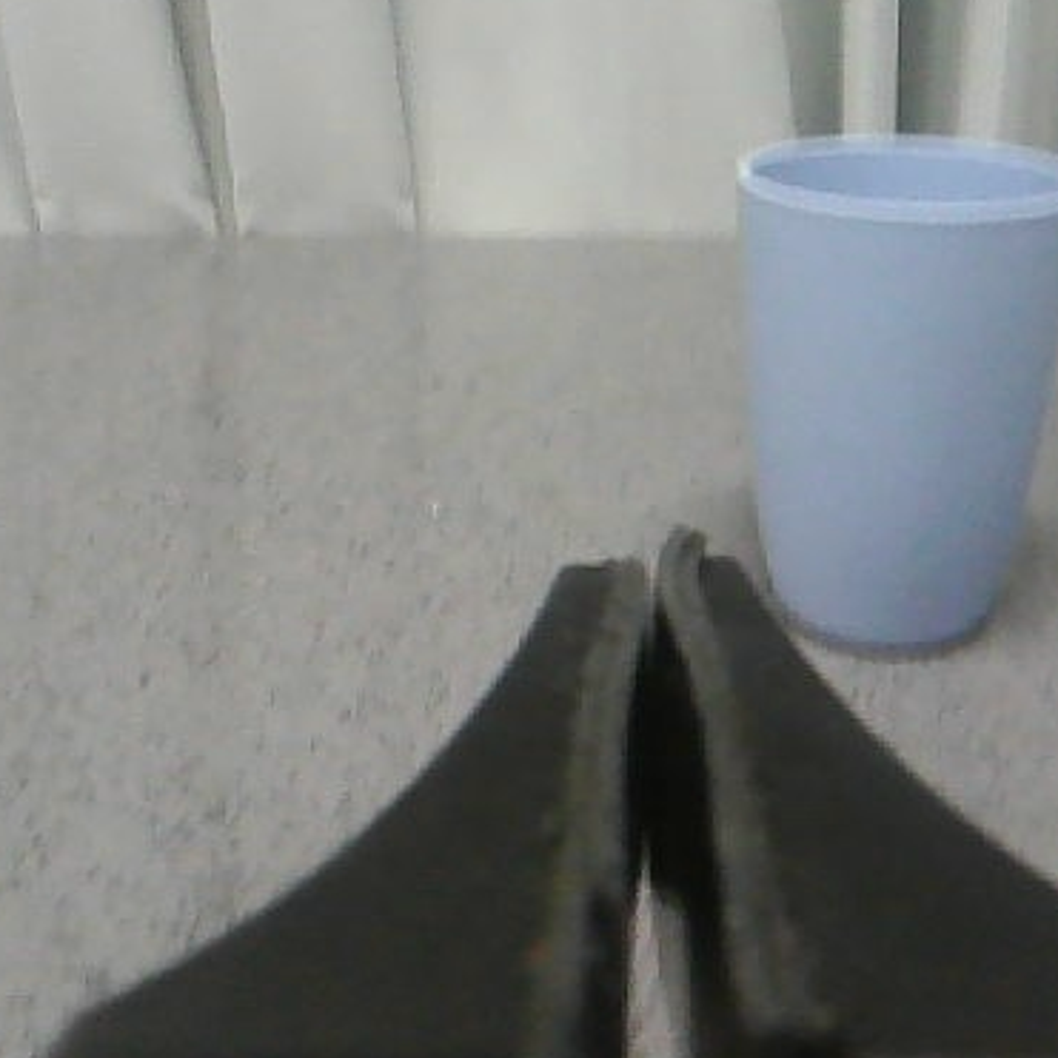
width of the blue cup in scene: 6.7 centimeters.
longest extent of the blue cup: 12.7 centimeters.
